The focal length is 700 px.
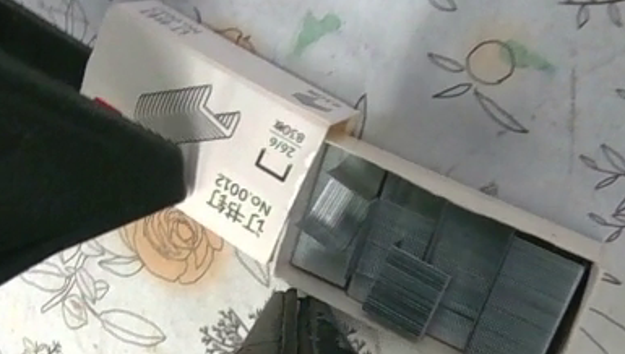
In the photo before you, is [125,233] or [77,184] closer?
[77,184]

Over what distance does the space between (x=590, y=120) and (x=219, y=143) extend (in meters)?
0.07

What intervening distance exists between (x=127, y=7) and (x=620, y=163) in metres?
0.10

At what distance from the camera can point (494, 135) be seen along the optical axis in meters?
0.13

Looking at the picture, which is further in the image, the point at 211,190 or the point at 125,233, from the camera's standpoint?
the point at 125,233

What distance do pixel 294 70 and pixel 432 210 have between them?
0.04 metres

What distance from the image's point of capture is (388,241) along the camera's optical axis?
131 mm

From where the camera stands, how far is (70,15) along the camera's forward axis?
0.555ft

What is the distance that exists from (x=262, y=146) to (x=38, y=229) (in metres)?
0.04

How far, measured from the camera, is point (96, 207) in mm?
125

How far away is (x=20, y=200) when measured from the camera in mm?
116

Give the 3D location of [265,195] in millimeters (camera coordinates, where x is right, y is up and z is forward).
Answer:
(-9, -4, 132)

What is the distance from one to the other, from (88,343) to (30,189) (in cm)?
8.0

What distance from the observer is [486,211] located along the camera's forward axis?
0.12 meters

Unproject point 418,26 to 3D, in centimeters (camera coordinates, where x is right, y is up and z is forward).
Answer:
(2.0, 2.8, 13.4)

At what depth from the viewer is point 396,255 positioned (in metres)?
0.13

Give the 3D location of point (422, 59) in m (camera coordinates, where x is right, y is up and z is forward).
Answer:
(0.021, 0.022, 0.134)

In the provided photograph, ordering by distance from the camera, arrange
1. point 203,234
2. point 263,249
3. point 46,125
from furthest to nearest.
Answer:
point 203,234 → point 263,249 → point 46,125

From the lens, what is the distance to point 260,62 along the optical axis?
141 millimetres

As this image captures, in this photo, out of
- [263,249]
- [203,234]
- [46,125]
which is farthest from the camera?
[203,234]

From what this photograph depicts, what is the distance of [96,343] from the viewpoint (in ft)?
0.59
